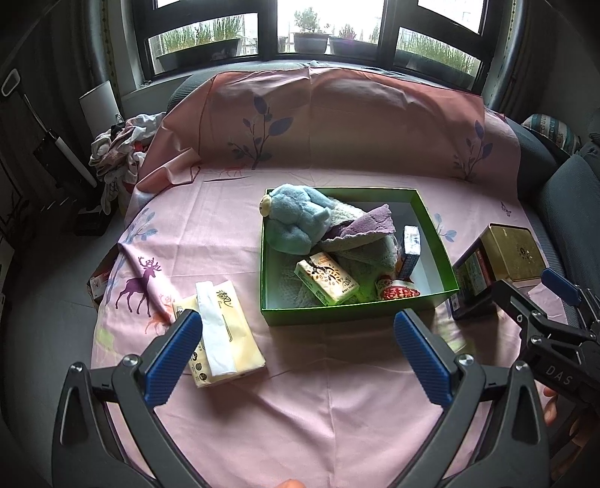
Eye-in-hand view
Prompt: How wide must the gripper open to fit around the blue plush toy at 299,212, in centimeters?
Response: 9.9 centimeters.

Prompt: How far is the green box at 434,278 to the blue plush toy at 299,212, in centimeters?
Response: 24.0 centimeters.

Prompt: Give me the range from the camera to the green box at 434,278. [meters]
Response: 0.325 meters.

